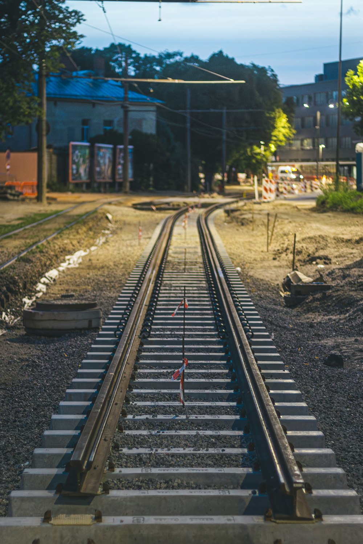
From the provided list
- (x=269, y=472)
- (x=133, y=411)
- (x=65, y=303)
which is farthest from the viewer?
(x=65, y=303)

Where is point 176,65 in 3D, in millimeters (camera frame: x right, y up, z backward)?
(-610, 23959, -73500)

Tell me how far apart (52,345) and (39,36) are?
22.3 m

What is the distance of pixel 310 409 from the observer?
7043mm

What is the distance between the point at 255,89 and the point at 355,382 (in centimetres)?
6339

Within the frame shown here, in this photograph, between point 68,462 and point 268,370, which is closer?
point 68,462

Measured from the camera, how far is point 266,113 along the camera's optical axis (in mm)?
67438

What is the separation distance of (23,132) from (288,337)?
47214 mm

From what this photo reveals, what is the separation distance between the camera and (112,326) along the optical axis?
10289 mm

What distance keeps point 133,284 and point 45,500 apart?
30.8ft

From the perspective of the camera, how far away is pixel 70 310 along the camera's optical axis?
1085 cm

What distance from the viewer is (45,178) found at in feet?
111

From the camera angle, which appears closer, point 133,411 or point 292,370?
point 133,411

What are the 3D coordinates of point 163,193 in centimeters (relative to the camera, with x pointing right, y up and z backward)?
(-152, 663, -5350)

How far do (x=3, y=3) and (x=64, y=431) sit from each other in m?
26.0

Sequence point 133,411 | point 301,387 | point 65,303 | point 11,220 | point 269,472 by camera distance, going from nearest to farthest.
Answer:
point 269,472, point 133,411, point 301,387, point 65,303, point 11,220

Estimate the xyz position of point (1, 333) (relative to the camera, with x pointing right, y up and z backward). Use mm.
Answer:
(-3142, -1068, -11078)

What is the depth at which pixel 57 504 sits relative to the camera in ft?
15.4

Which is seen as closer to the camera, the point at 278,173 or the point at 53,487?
the point at 53,487

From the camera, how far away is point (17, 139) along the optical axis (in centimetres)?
5362

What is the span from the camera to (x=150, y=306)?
11750 mm

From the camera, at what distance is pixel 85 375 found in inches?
306

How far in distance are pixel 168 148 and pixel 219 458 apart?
57886 millimetres
